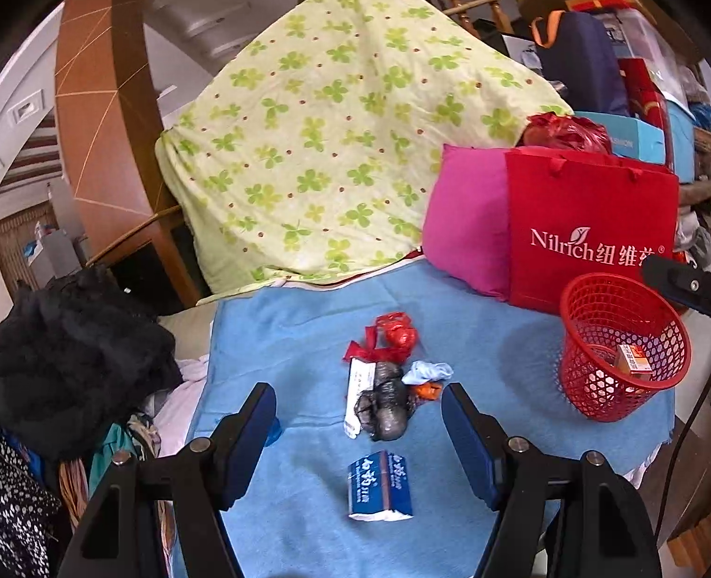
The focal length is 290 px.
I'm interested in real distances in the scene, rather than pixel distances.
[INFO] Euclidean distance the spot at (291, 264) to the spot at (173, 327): 0.480 meters
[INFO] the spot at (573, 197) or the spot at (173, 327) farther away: The spot at (173, 327)
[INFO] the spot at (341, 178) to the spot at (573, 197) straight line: 0.863 meters
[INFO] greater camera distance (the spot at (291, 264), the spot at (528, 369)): The spot at (291, 264)
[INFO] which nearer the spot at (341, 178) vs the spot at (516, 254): The spot at (516, 254)
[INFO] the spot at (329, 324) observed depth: 0.714 meters
